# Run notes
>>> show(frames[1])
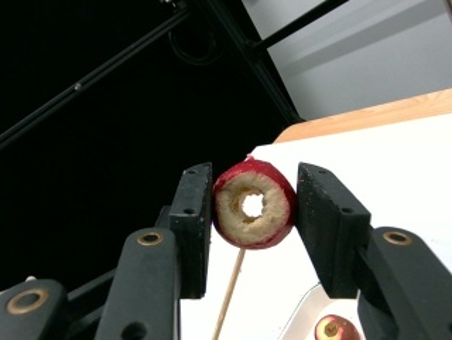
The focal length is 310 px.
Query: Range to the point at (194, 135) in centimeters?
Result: 147.0 centimeters
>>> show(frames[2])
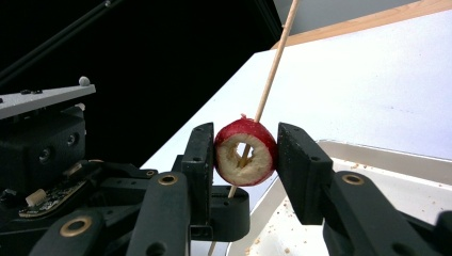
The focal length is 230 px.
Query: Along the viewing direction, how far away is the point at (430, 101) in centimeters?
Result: 20.7 centimeters
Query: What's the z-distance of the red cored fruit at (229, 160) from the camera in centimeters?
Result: 8.9 centimeters
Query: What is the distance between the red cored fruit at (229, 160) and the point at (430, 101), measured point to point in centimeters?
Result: 22.1 centimeters
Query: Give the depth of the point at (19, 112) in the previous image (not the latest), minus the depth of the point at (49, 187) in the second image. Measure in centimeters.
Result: 97.3 centimeters
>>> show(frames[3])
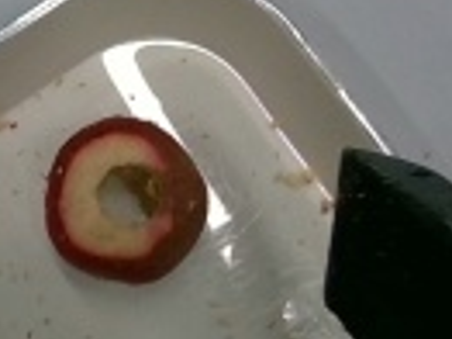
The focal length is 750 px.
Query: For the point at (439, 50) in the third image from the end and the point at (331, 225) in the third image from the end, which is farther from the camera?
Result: The point at (439, 50) in the third image from the end
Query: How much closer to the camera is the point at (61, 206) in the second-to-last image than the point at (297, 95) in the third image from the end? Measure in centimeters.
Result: 172.1 centimeters
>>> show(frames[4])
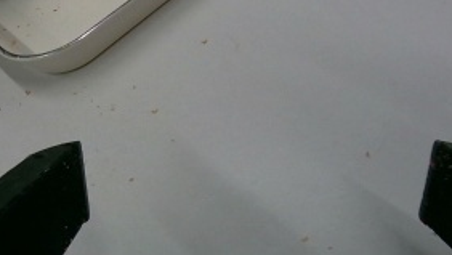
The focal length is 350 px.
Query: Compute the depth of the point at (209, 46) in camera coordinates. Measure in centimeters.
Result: 16.8 centimeters
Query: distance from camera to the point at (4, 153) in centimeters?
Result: 15.0 centimeters
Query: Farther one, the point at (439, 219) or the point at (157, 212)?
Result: The point at (157, 212)
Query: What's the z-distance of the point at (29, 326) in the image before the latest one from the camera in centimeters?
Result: 13.9 centimeters
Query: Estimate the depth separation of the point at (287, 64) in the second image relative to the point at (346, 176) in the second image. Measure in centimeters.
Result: 37.5 centimeters
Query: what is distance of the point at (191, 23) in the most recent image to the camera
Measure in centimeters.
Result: 17.9 centimeters
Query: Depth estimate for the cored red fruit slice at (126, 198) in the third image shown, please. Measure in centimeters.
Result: 13.2 centimeters
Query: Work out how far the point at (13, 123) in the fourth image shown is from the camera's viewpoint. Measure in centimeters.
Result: 15.8 centimeters
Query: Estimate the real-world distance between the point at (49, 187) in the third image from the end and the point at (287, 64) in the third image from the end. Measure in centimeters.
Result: 41.3 centimeters
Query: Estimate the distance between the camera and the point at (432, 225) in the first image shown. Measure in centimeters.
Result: 24.8 centimeters
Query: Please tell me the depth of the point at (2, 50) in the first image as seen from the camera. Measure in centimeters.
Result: 107.0 centimeters
